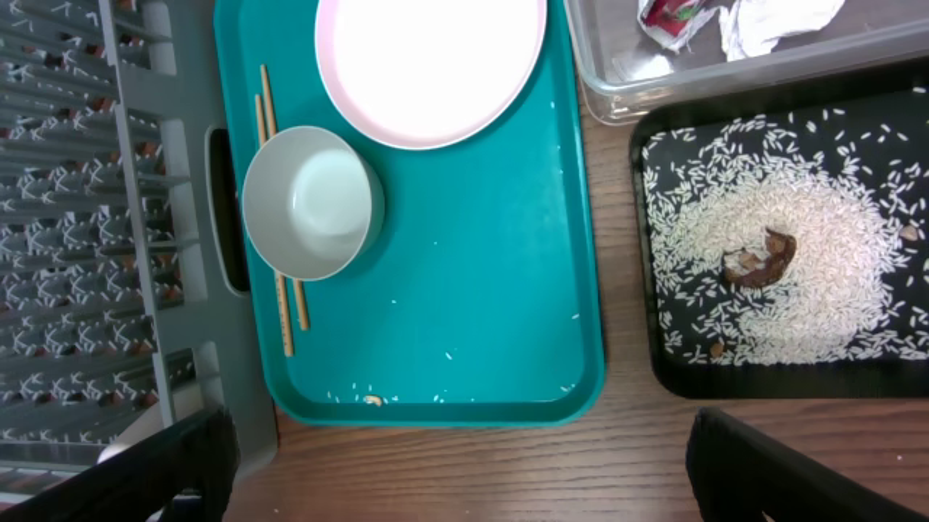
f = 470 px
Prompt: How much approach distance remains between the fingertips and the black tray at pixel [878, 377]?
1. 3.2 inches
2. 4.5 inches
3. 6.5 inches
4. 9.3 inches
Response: 3

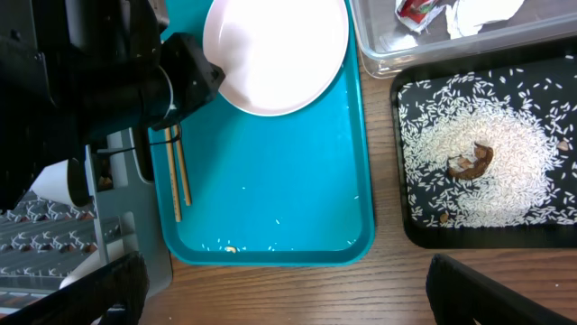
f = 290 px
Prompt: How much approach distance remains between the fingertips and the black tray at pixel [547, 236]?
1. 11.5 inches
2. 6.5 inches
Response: 2

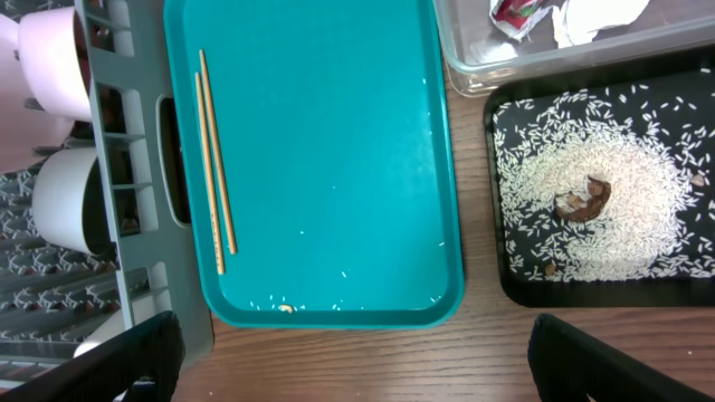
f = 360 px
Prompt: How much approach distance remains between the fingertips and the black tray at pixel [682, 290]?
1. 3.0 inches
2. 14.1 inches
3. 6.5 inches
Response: 3

